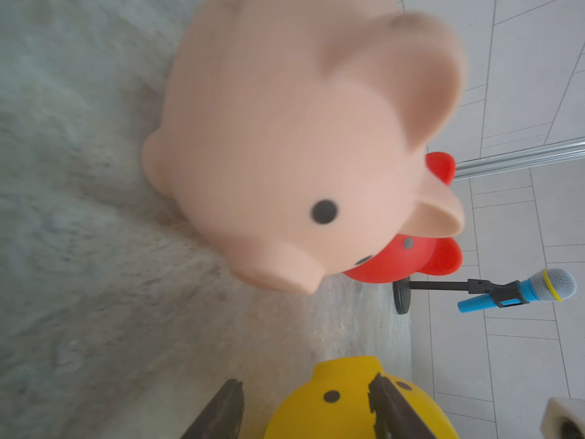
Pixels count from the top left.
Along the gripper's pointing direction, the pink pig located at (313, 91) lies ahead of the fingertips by 1 cm.
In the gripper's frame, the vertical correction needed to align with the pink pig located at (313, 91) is 9 cm up.
